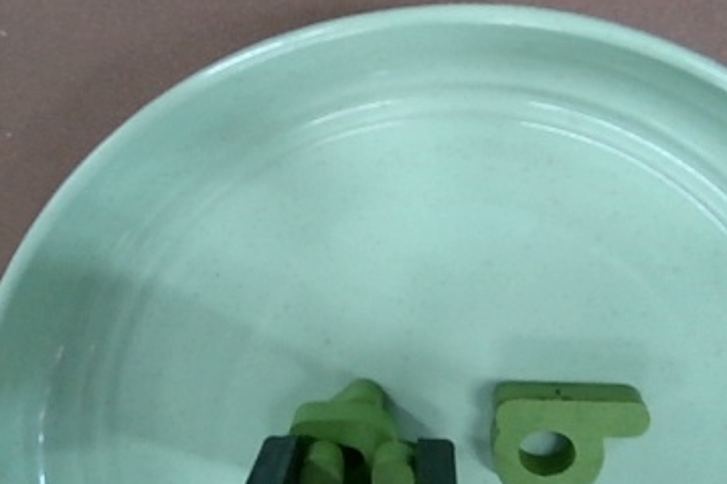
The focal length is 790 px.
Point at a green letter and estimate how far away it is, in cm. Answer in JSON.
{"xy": [351, 476], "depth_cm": 15.1}
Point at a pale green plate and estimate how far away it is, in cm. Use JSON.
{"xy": [422, 130], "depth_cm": 15.7}
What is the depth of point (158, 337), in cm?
16.9
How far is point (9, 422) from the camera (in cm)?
15.6
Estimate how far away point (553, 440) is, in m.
0.170
